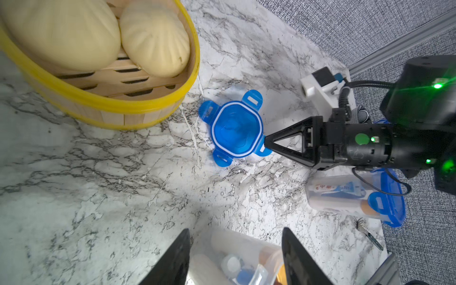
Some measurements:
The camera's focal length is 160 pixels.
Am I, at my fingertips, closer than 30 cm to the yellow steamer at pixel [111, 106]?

Yes.

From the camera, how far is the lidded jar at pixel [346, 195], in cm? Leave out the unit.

29.2

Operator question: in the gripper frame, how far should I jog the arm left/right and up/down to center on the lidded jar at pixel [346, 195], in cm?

right: 20.7; down: 12.1

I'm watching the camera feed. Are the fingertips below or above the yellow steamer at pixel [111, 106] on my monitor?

Below.

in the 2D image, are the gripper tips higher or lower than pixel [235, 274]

Higher.

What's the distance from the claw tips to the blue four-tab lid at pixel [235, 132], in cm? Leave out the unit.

16.6

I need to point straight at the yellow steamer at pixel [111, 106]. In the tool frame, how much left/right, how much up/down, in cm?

left: 10.3; up: 5.5

